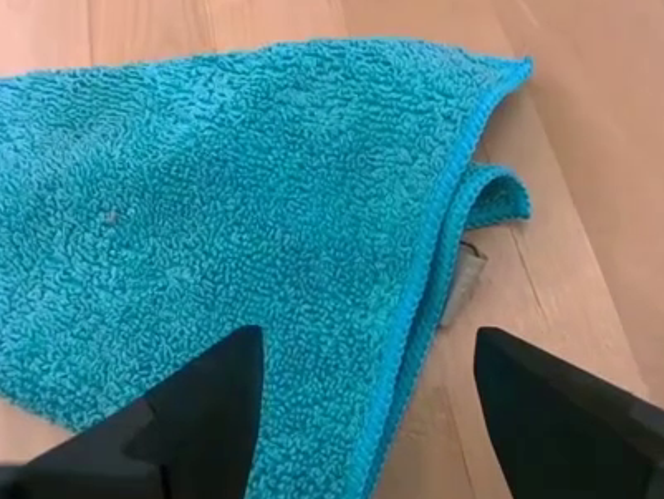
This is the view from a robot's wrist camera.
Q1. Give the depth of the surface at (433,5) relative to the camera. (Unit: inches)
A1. Roughly 7.0 inches from the viewpoint.

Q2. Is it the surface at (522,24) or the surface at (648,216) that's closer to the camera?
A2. Should be the surface at (648,216).

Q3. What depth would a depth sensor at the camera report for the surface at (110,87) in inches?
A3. 6.9 inches, roughly.

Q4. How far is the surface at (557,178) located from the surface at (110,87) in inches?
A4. Straight line: 5.6 inches.

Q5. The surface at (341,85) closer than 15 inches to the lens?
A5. Yes

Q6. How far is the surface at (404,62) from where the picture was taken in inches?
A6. It's 6.0 inches away.

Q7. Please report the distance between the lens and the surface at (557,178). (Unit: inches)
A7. I'd say 5.9 inches.

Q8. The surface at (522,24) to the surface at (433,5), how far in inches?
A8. It comes to 1.2 inches.

